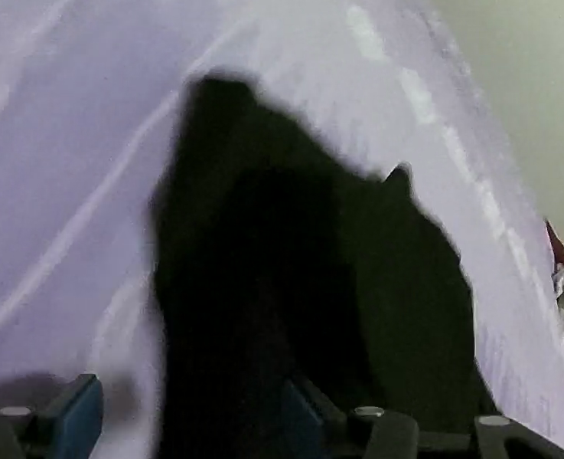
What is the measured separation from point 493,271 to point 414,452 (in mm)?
593

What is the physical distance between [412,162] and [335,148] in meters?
0.165

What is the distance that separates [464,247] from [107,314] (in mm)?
457

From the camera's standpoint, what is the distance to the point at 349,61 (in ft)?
1.606

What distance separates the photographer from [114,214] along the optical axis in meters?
0.201

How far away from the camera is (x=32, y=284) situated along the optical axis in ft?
0.530

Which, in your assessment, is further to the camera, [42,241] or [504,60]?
[504,60]

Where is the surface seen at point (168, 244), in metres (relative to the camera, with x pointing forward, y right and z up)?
(0.216, -0.043, -0.006)

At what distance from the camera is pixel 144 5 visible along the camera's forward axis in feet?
0.883

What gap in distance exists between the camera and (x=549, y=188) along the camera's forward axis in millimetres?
1766

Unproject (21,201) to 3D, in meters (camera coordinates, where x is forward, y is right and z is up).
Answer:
(0.170, -0.083, 0.009)

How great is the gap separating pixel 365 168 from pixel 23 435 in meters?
0.351

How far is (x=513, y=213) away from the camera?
0.840m

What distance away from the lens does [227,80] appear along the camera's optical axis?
0.300 meters

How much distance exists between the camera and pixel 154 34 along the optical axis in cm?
26.7

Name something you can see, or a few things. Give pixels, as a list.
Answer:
- black garment (307, 270)

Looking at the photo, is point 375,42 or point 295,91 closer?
point 295,91

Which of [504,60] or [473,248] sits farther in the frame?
[504,60]
